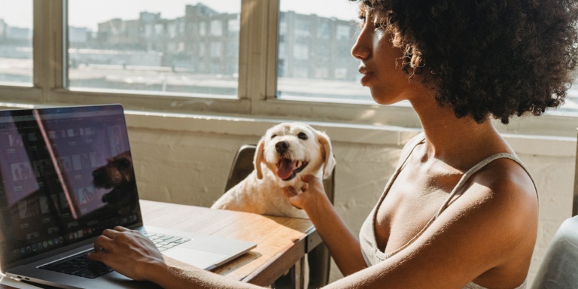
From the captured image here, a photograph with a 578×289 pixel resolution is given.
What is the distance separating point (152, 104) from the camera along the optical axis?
10.1ft

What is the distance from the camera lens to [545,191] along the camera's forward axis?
2.33 metres

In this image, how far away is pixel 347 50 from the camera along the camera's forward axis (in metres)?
2.78

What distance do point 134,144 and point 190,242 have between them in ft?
5.76

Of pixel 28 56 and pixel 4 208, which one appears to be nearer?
pixel 4 208

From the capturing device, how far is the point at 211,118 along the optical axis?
274 cm

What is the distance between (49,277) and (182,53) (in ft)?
7.22

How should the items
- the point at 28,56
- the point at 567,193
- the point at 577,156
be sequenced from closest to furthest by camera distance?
the point at 577,156 < the point at 567,193 < the point at 28,56

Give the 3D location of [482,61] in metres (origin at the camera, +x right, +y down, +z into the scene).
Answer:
(0.35, -0.15, 1.04)

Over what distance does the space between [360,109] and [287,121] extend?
353 mm

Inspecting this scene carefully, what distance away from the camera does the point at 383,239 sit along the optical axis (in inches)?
48.5

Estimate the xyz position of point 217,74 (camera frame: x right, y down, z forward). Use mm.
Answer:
(-366, -359, 3004)

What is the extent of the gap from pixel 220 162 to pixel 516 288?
1.87 m

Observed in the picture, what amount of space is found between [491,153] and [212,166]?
6.09 feet

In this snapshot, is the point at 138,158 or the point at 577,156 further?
the point at 138,158

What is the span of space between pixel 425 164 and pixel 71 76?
262 centimetres

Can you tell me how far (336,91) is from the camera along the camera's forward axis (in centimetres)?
282

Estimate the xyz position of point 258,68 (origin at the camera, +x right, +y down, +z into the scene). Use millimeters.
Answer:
(-150, -377, 2879)

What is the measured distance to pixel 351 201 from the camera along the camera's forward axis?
8.40 feet

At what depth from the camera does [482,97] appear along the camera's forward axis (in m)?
1.05

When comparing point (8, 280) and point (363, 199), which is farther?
point (363, 199)

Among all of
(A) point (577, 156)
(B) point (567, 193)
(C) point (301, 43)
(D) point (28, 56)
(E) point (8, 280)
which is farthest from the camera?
(D) point (28, 56)

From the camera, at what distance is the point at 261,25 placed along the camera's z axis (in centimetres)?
284
